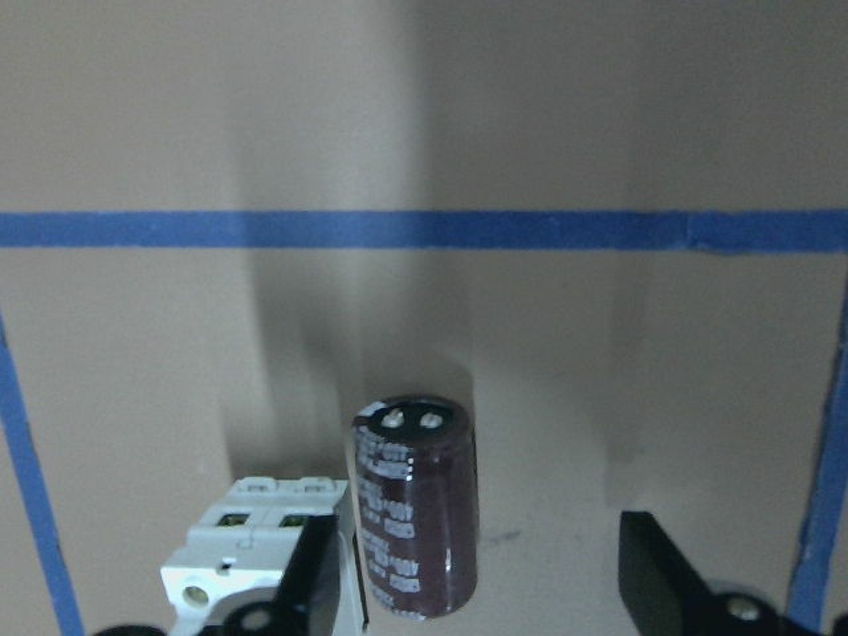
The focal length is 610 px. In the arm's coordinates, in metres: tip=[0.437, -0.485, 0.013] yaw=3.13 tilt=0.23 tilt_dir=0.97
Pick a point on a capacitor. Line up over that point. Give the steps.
Capacitor: at (412, 510)
Where the gripper would land: (477, 511)
Gap right in the picture ≈ -0.017 m
Gap up in the picture ≈ 0.007 m
Picture right, in the arm's axes = (cos(yaw), sin(yaw)) = (cos(3.13), sin(3.13)) = (-1.000, 0.012)
Picture up, in the arm's axes = (-sin(yaw), cos(yaw)) = (-0.012, -1.000)
Move = gap right × picture right + gap up × picture up = -0.017 × (-1.000, 0.012) + 0.007 × (-0.012, -1.000) = (0.017, -0.007) m
New position = tip + move = (0.437, -0.485) + (0.017, -0.007) = (0.454, -0.492) m
Distance to move = √(0.017² + (-0.007)²) = 0.018 m
Lined up before moving (within 0.02 m)? 0.018 < 0.02, so yes
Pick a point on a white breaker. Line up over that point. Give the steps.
White breaker: at (251, 558)
Where the gripper would land: (477, 511)
Gap right in the picture ≈ -0.058 m
Gap up in the picture ≈ -0.003 m
Picture right, in the arm's axes = (cos(yaw), sin(yaw)) = (cos(3.13), sin(3.13)) = (-1.000, 0.012)
Picture up, in the arm's axes = (-sin(yaw), cos(yaw)) = (-0.012, -1.000)
Move = gap right × picture right + gap up × picture up = -0.058 × (-1.000, 0.012) + (-0.003) × (-0.012, -1.000) = (0.058, 0.002) m
New position = tip + move = (0.437, -0.485) + (0.058, 0.002) = (0.495, -0.483) m
Distance to move = √(0.058² + 0.002²) = 0.058 m
Lined up before moving (within 0.02 m)? 0.058 ≥ 0.02, so no
